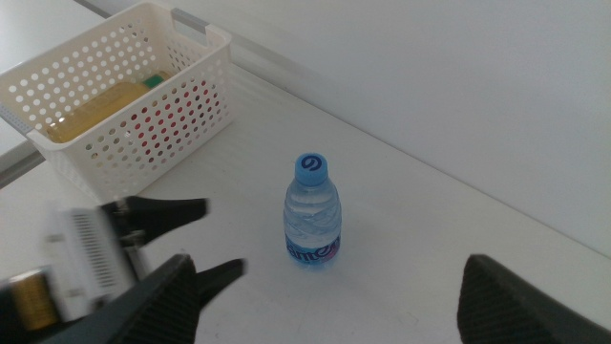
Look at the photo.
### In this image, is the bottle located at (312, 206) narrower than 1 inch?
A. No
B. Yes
A

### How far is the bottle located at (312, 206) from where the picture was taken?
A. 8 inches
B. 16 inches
B

